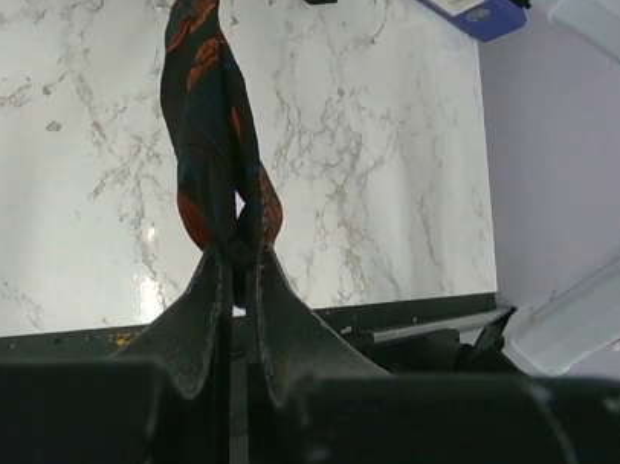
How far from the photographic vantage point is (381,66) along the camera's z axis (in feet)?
2.335

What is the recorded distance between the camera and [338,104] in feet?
2.113

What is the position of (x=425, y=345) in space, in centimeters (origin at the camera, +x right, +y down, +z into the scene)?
(12.5, 12.4, 68.9)

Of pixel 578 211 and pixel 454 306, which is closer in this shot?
pixel 454 306

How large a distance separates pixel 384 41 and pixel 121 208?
1.399 ft

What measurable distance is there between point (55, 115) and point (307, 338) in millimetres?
365

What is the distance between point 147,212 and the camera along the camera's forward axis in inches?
17.68

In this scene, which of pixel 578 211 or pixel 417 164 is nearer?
pixel 417 164

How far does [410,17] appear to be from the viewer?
77.5 centimetres

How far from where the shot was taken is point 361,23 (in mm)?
686

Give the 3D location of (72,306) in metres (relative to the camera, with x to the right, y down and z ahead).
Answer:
(-0.162, 0.051, 0.399)

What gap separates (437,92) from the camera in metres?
0.814

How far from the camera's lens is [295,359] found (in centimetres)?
8.0

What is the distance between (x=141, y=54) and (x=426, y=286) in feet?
1.498

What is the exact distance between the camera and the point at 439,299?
77.8 cm

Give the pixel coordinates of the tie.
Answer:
[211,104]

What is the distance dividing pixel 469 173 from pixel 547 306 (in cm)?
35.2

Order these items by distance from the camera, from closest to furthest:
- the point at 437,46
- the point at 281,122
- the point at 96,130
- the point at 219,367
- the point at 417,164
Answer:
the point at 219,367
the point at 96,130
the point at 281,122
the point at 417,164
the point at 437,46
